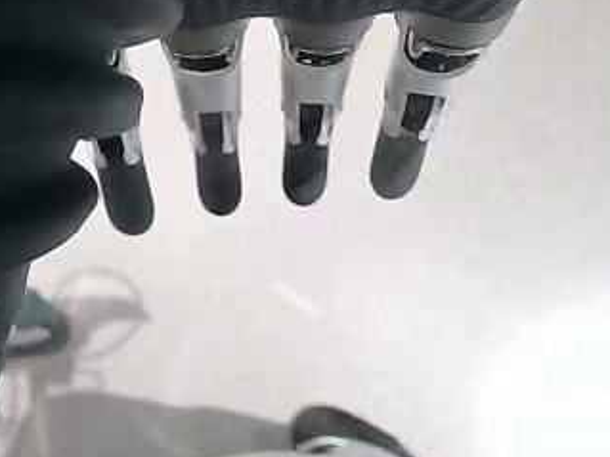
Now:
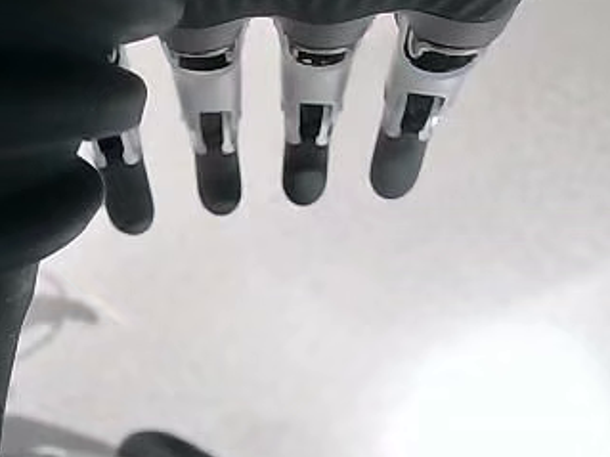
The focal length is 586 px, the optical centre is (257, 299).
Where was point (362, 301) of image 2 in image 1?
[522, 274]
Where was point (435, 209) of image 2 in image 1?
[598, 179]
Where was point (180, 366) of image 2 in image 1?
[341, 341]
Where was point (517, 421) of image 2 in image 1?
out of view
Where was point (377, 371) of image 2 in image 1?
[541, 344]
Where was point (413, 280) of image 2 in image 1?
[577, 251]
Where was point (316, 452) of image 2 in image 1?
[479, 423]
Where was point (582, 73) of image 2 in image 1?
out of view
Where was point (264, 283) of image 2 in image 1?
[421, 260]
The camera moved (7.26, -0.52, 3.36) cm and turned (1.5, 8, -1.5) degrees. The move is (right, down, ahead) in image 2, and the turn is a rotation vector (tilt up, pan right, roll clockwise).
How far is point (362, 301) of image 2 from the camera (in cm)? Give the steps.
Same point in image 1: (522, 274)
Lens distortion: small
With the camera's turn undone = (522, 274) rotated by (-1.5, -8, 1.5) degrees = (429, 296)
Shift in x = 429 - 362 = 67 px
Pixels from centre = 429 - 257 = 172 px
Depth = (focal length · move right - pixels from centre · move ahead) / shift = (586 · 7.26 - 172 · 3.36) / 67 = (4254.36 - 577.92) / 67 = 3676.44 / 67 = 54.9 cm
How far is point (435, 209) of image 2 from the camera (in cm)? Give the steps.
Same point in image 1: (598, 179)
Lens distortion: small
With the camera's turn undone = (598, 179) rotated by (-1.5, -8, 1.5) degrees = (497, 210)
Shift in x = 497 - 435 = 62 px
Pixels from centre = 497 - 257 = 240 px
Depth = (focal length · move right - pixels from centre · move ahead) / shift = (586 · 7.26 - 240 · 3.36) / 62 = (4254.36 - 806.4) / 62 = 3447.96 / 62 = 55.6 cm
